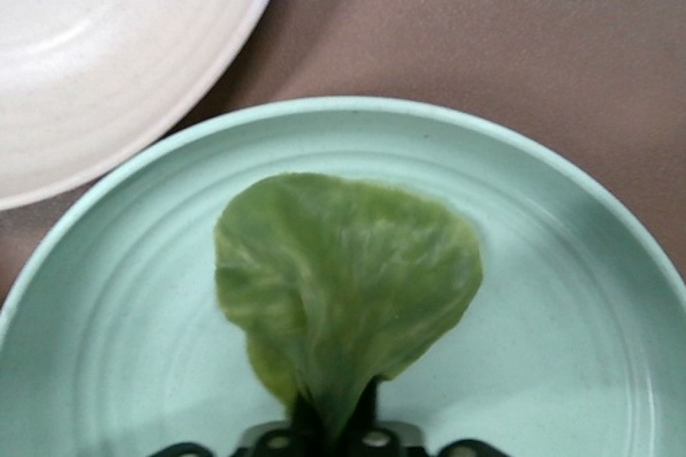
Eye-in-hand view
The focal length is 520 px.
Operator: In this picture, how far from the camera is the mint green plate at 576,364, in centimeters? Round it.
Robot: 15 centimeters.
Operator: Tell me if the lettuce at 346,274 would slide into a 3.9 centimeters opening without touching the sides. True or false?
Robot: False.
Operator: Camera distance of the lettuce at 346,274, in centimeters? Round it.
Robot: 14 centimeters.
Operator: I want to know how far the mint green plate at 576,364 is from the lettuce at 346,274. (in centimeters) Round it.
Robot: 7 centimeters.
